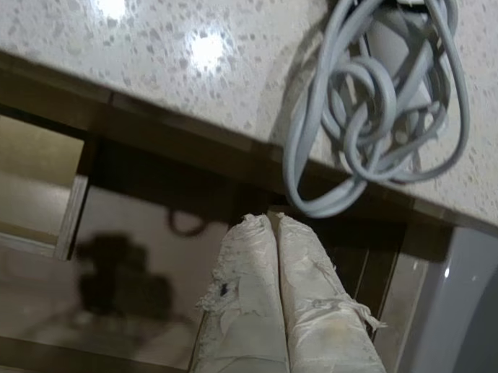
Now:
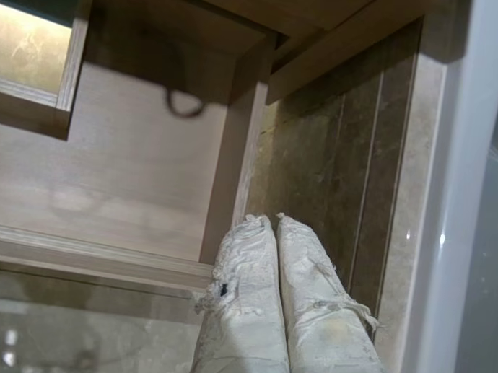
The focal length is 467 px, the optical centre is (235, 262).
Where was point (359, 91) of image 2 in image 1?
[348, 252]
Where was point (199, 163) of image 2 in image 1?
[196, 279]
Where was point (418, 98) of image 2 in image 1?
[393, 296]
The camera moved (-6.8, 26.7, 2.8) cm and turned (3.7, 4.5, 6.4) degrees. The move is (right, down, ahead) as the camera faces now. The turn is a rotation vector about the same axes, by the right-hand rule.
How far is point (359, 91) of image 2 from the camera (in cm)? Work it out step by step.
Same point in image 1: (348, 252)
Lens distortion: small
Corrected for the turn = (348, 252) rotated by (-3.7, -4.5, -6.4) degrees = (310, 272)
Disparity in y = 272 - 91 = 181 px
Pixels from centre = 272 - 262 = 10 px
Depth = (focal length * move down - pixels from centre * move ahead) / disparity = (467 * 26.7 - 10 * 2.8) / 181 = (12468.9 - 28) / 181 = 12440.9 / 181 = 68.7 cm
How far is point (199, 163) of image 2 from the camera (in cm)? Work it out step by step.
Same point in image 1: (196, 279)
Lens distortion: small
Corrected for the turn = (196, 279) rotated by (-3.7, -4.5, -6.4) degrees = (162, 316)
Disparity in y = 316 - 163 = 153 px
Pixels from centre = 316 - 262 = 54 px
Depth = (focal length * move down - pixels from centre * move ahead) / disparity = (467 * 26.7 - 54 * 2.8) / 153 = (12468.9 - 151.2) / 153 = 12317.7 / 153 = 80.5 cm
